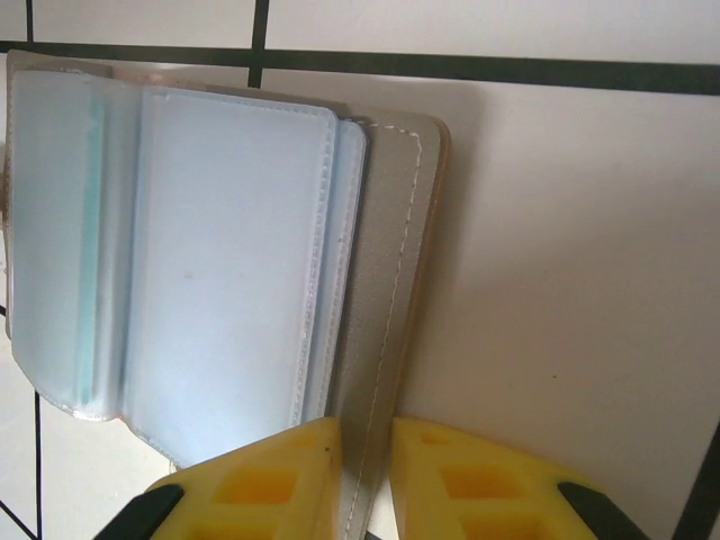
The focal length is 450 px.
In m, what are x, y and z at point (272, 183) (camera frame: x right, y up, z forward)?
(-0.017, 0.018, 0.087)

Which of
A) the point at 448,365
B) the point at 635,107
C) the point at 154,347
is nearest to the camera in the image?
the point at 635,107

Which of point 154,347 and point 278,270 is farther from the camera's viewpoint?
point 154,347

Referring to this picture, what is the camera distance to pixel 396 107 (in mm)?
83

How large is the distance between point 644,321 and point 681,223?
0.051ft

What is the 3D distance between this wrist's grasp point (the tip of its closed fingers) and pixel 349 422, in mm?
7

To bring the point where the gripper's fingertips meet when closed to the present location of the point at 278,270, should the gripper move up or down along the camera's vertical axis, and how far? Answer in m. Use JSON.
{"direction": "up", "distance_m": 0.035}

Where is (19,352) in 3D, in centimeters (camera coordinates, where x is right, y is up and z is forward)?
(-11.0, -2.5, 14.3)

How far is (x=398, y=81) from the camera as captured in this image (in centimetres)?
8.3

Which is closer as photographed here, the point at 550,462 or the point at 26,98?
the point at 550,462

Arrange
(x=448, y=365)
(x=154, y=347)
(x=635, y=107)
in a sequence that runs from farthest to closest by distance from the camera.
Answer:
(x=154, y=347) > (x=448, y=365) > (x=635, y=107)

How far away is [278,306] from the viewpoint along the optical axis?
0.09m

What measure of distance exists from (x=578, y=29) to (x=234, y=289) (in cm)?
7.8

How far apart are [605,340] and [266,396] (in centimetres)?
6.6

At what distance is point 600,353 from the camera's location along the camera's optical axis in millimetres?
72

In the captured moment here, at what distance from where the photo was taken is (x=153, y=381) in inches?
4.51

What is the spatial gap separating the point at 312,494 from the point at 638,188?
0.214 ft

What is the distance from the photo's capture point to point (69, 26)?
132 millimetres

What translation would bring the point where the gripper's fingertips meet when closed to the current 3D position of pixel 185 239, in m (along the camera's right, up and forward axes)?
(-0.042, 0.043, 0.008)

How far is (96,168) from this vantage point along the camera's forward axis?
11.1 centimetres

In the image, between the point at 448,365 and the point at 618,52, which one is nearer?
the point at 618,52

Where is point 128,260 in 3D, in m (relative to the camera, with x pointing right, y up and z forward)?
(-0.059, 0.004, 0.113)

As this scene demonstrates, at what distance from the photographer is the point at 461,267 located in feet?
0.27

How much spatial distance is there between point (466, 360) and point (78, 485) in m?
0.17

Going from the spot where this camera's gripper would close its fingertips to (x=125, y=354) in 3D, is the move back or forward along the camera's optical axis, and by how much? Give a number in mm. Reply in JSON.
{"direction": "forward", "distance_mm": 28}

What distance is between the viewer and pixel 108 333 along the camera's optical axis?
11.8cm
